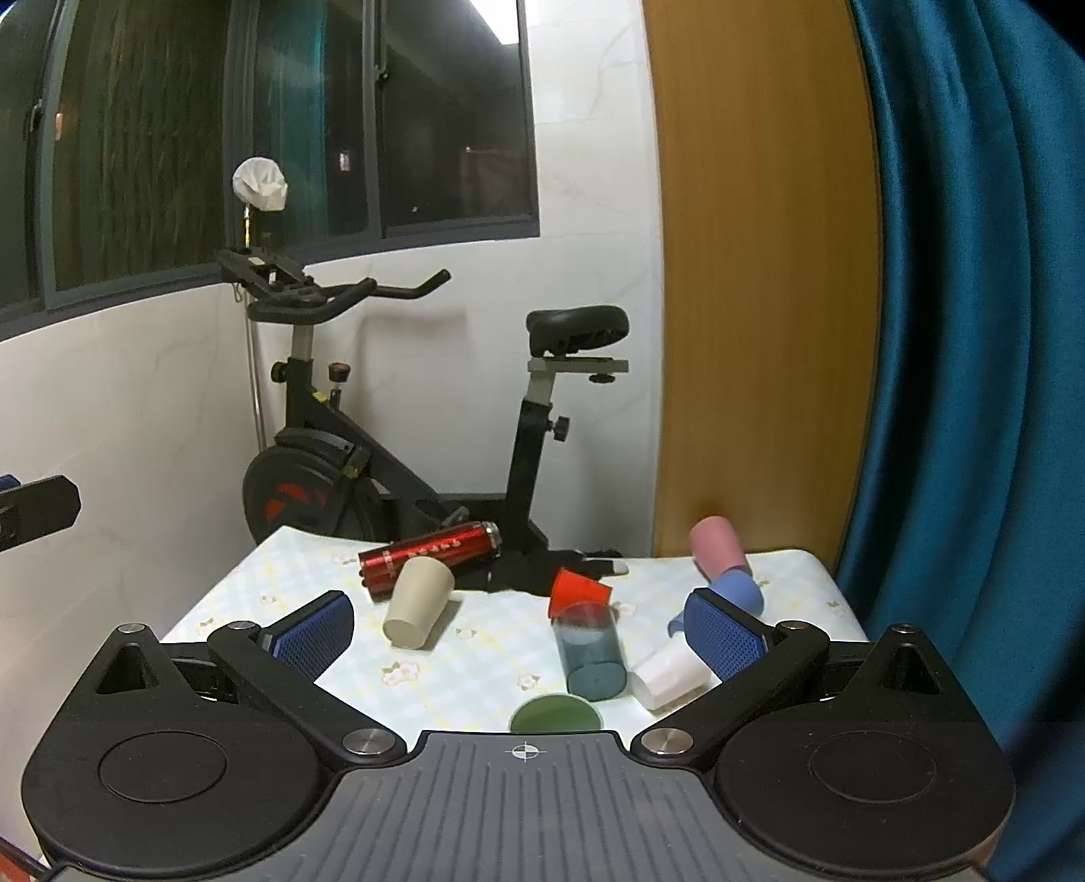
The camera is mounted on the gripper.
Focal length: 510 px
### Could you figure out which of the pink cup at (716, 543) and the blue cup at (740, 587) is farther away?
The pink cup

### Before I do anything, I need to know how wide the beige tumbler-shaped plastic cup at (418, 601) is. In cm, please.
6.3 cm

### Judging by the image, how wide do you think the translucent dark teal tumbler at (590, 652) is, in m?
0.059 m

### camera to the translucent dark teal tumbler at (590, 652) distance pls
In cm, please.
46.0 cm

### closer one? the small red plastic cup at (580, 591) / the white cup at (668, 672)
The white cup

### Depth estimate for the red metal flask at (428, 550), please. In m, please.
0.653 m

